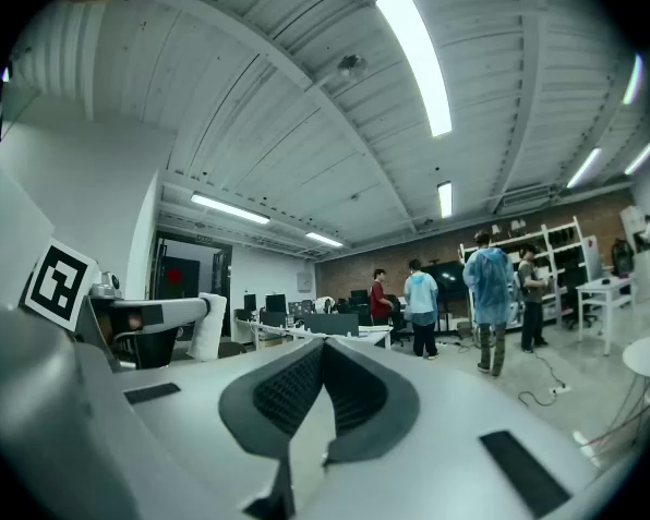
Q1. Determine whether point (287, 178) is positioned farther from the camera than point (205, 131). (Y/N)
A1. Y

Q2. Depth to point (273, 131), please. Tell me briefly.
A2. I'd estimate 1.4 m.

Q3. what's the real distance point (194, 245) to point (273, 131)
Tell me briefly.
A3. Roughly 3.7 m in a straight line.

Q4. What's the z-distance of point (321, 137) from the camera? Tell me briefly.
A4. Depth: 1.5 m.

Q5. What distance is there between point (321, 137) and point (353, 324)? Tell me briefly.
A5. Straight line: 2.0 m.

